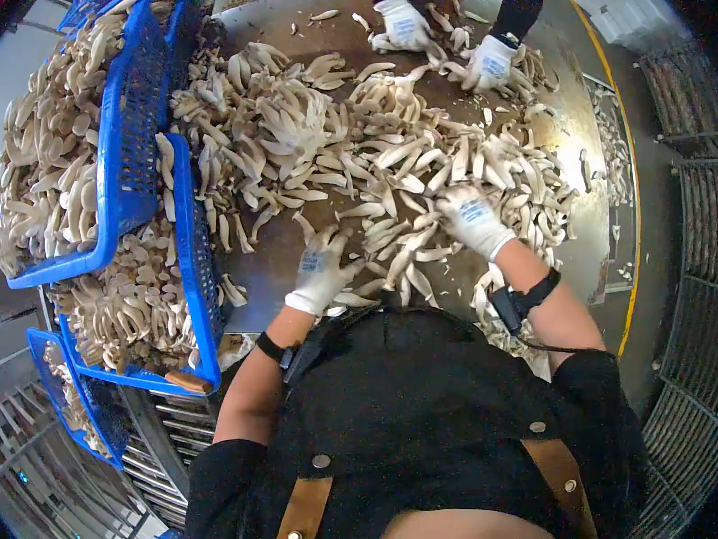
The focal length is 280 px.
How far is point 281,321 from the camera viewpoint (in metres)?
0.410

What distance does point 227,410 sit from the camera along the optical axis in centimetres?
28.5

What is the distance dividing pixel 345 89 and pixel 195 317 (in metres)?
0.515

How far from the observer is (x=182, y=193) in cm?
36.7

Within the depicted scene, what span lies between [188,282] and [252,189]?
0.727ft

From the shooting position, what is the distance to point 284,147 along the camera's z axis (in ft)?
1.369

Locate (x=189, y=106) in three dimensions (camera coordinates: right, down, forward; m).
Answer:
(-0.314, -0.311, 0.380)

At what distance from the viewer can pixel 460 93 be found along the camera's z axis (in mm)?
479

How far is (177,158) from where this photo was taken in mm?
353

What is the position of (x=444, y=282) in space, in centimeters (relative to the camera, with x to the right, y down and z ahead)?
(17.3, 2.6, 54.2)

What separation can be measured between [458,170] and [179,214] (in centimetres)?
49.0

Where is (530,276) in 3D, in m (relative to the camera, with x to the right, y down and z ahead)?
(0.251, 0.009, 0.348)

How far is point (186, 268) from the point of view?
14.89 inches

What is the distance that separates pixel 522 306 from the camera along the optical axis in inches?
13.47

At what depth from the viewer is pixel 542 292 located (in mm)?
329
